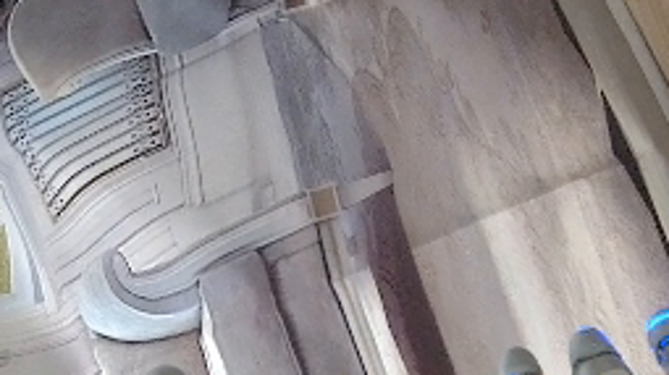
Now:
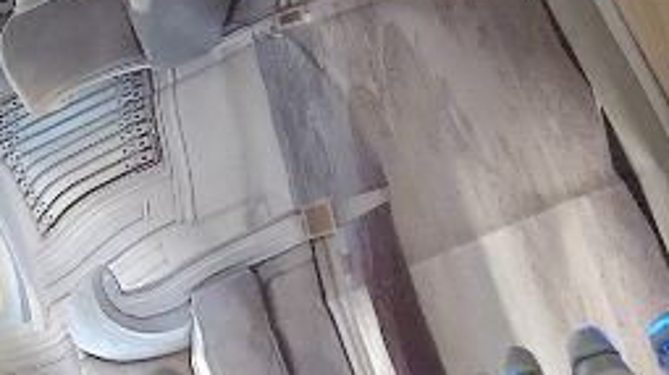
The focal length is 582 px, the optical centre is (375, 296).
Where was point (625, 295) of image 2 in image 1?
[623, 276]
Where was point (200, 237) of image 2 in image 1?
[208, 220]
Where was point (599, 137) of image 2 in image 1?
[599, 120]
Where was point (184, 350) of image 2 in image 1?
[194, 330]
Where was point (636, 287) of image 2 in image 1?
[633, 268]
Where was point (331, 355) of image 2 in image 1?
[336, 335]
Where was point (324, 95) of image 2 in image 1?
[328, 79]
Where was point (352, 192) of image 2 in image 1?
[356, 176]
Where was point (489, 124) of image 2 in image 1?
[491, 108]
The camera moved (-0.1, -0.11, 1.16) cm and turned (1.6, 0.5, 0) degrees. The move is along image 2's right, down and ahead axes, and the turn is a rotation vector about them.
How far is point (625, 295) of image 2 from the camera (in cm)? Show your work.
In image 1: (623, 276)
Lens distortion: small
Without the rotation = (623, 276) rotated by (-1.6, -0.5, 0) degrees = (617, 292)
Parallax in x = 617 - 625 = -8 px, too small to triangulate
Depth by eye ≈ 38.7 cm
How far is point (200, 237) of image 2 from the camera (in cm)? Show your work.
In image 1: (208, 220)
Lens distortion: small
Without the rotation = (208, 220) rotated by (-1.6, -0.5, 0) degrees = (203, 236)
Parallax in x = 203 - 200 = 3 px, too small to triangulate
Depth by eye ≈ 49.0 cm
